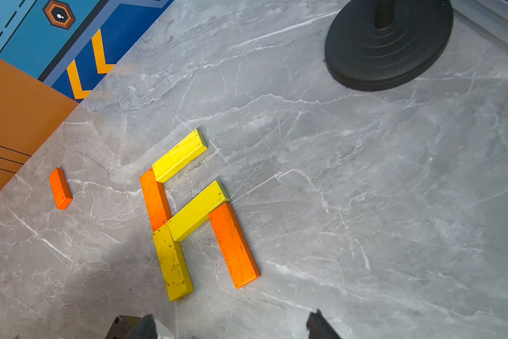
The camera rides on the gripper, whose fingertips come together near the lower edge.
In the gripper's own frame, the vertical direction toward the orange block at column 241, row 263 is down.
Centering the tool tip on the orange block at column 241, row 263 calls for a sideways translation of 0.008 m right.
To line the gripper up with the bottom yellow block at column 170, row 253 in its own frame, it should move 0.084 m left and 0.120 m down.
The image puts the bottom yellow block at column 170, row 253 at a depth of 0.314 m.
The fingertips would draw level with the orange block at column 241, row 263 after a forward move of 0.142 m.
